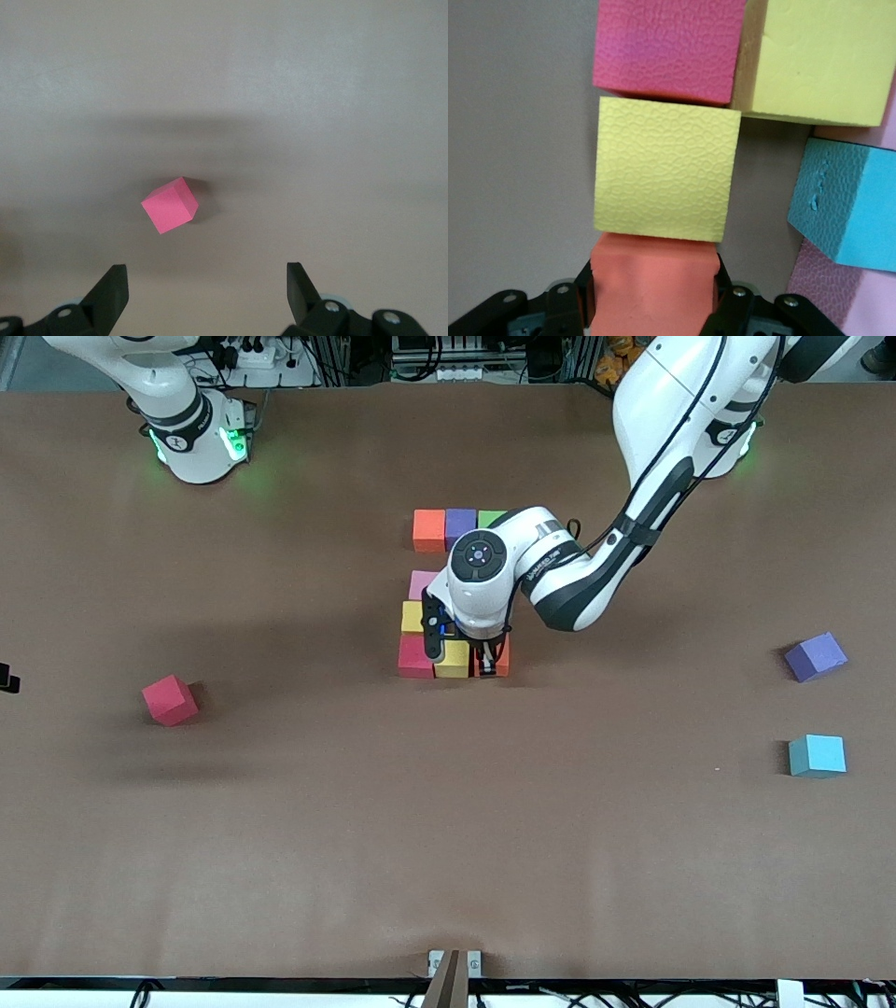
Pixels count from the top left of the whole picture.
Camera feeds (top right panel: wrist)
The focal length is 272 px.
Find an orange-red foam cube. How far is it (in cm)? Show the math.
Location: (655, 279)
Opposite edges: (594, 284), (713, 284)
Size in pixels = 713 - 594 = 119 px
Real size: about 5.5 cm
Distance = focal length * real size / size in pixels = 272 * 5.5 / 119 = 12.6 cm
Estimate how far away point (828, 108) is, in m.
0.116
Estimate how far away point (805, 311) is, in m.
0.100
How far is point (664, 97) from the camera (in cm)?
11.7
